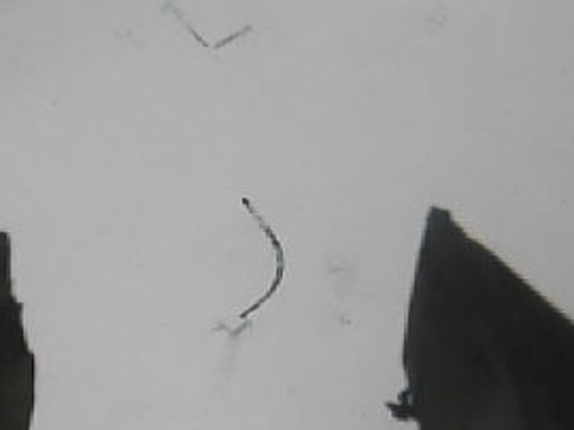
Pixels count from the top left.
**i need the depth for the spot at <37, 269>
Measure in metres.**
0.351m

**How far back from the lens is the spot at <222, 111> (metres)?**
0.375m

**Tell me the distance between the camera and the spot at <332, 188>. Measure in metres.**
0.367m

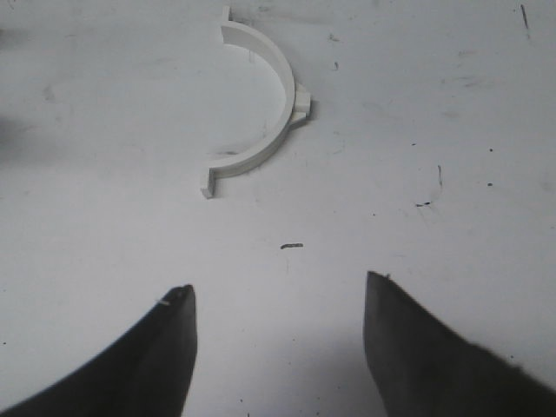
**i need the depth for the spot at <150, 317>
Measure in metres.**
0.094m

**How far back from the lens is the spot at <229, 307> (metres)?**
0.285m

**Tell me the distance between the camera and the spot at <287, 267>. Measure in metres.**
0.294m

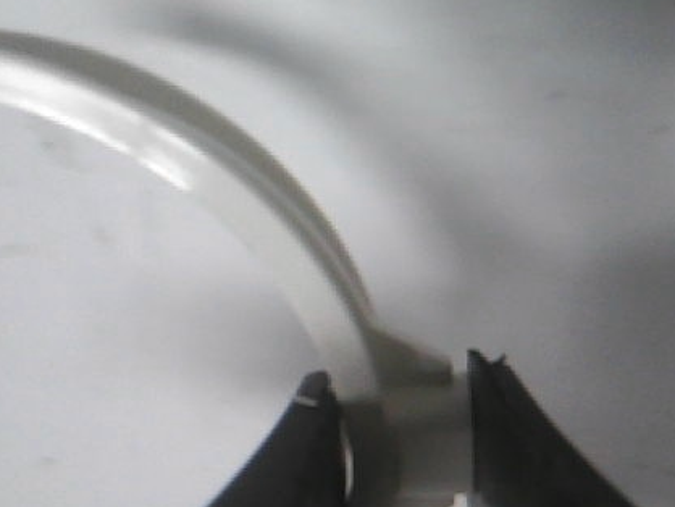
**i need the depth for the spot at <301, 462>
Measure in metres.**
0.088m

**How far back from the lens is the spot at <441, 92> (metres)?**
0.147m

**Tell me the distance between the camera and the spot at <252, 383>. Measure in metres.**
0.176m

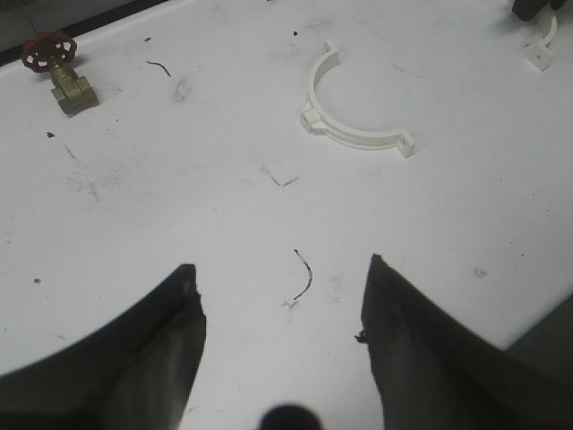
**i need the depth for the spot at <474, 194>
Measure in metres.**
0.387m

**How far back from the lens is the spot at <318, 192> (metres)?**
0.388m

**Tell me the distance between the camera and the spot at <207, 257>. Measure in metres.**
0.358m

